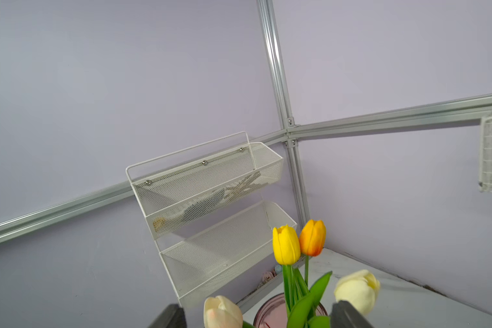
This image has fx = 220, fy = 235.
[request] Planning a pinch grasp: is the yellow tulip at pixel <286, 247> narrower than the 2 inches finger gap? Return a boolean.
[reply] true
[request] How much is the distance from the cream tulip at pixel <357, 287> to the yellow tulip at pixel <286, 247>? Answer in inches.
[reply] 3.5 inches
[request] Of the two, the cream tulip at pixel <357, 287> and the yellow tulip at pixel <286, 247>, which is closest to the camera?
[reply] the cream tulip
